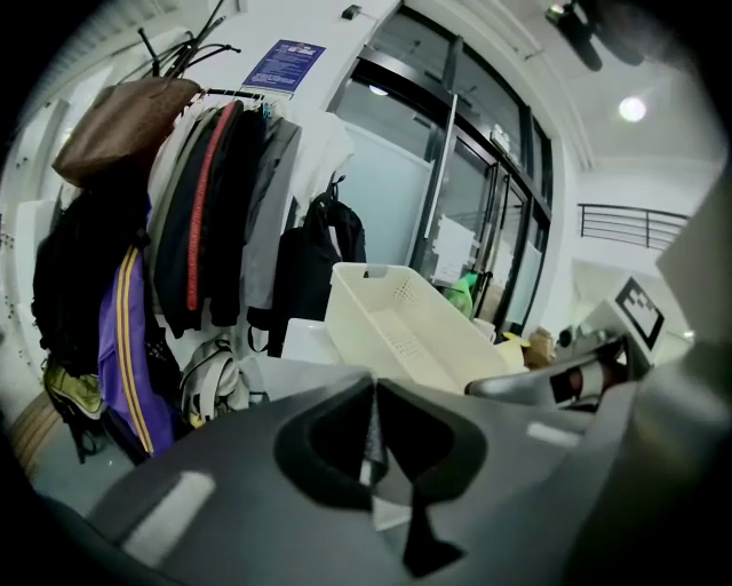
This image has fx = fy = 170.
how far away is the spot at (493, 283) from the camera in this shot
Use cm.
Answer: 182.6 centimetres
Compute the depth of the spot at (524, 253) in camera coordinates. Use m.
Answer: 1.872 metres
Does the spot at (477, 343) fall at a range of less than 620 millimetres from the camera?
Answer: Yep
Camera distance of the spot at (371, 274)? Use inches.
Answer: 15.8 inches
